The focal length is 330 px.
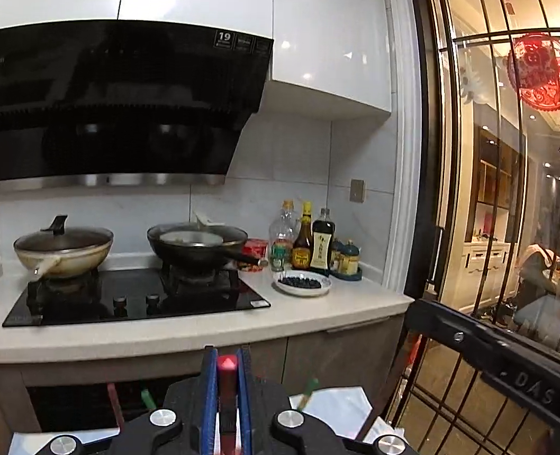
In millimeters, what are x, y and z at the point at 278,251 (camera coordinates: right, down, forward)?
(-5, 94, 1312)

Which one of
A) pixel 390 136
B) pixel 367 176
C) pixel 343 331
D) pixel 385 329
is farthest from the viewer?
pixel 367 176

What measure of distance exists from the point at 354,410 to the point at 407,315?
524mm

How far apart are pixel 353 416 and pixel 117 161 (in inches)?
40.90

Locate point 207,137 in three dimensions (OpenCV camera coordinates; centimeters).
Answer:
(-24.2, -32.0, 109.2)

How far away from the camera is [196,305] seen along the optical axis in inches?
34.62

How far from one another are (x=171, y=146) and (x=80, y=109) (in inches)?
13.88

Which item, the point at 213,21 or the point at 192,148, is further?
the point at 192,148

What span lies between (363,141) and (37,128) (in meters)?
1.231

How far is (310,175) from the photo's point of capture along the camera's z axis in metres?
1.507

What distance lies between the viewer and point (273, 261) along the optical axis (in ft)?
4.291

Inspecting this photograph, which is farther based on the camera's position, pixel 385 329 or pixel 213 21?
pixel 385 329

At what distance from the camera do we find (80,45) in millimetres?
640

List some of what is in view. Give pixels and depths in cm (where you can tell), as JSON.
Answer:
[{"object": "counter", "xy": [173, 334], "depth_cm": 70.6}, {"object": "glass door", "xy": [517, 244]}]

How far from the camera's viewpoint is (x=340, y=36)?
1.009 m

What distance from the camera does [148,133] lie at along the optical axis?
1000 millimetres

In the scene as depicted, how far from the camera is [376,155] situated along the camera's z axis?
1264 mm

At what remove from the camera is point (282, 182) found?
1.442 m
